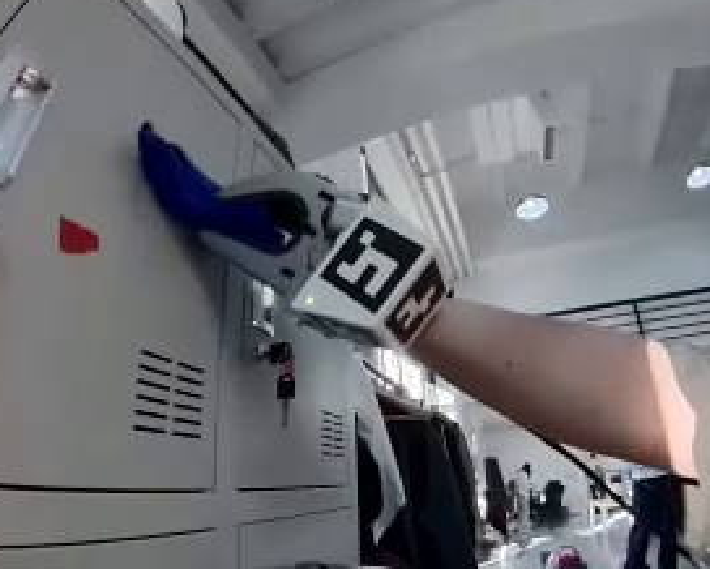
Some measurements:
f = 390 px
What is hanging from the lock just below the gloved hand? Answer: a set of keys
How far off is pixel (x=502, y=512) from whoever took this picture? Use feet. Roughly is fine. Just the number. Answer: 17
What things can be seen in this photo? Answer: Grey lockers with a red mark, a lock with keys, an arm wearing a blue and grey glove device with a marker cube, hanging dark clothes, and ceiling lights.
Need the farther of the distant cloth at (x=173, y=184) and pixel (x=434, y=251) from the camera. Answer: distant cloth at (x=173, y=184)
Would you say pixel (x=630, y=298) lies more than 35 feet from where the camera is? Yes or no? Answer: no
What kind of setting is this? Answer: an indoor room with a white ceiling
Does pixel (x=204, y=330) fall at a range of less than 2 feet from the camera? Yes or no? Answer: yes
